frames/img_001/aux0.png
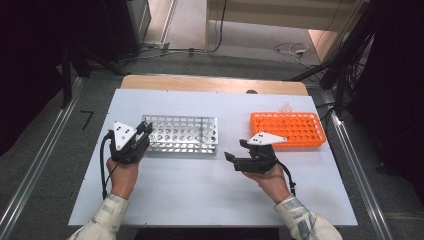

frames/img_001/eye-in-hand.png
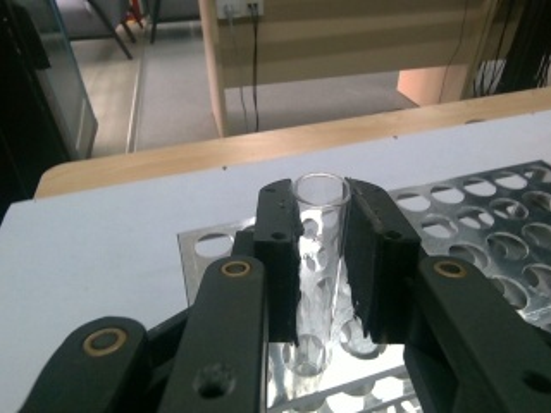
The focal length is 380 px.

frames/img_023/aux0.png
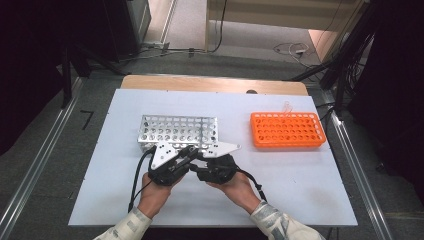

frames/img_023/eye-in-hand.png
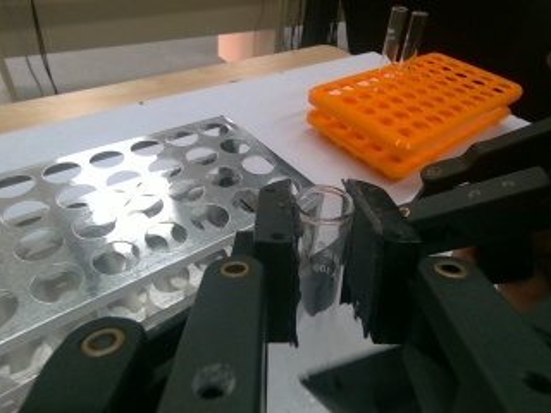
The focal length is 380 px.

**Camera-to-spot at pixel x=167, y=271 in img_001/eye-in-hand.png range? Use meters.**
0.28m.

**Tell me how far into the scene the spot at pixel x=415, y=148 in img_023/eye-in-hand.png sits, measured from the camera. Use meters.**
0.31m.

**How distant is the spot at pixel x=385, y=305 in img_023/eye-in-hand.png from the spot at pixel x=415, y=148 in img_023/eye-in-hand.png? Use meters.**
0.26m.

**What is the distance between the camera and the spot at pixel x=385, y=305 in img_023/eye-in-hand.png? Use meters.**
0.08m.

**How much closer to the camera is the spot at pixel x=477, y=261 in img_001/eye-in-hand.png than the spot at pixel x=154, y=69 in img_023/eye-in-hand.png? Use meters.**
1.87m.

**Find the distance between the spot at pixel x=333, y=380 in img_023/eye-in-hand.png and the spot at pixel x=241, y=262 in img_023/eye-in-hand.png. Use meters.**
0.05m.

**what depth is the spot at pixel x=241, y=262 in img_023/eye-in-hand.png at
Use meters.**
0.08m.

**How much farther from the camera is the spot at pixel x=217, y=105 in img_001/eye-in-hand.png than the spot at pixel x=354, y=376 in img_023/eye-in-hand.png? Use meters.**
1.53m.

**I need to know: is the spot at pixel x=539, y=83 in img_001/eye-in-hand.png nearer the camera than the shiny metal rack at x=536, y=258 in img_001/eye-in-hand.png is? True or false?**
False.

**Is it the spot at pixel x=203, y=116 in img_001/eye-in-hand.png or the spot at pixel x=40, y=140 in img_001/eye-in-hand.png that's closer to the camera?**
The spot at pixel x=40, y=140 in img_001/eye-in-hand.png.

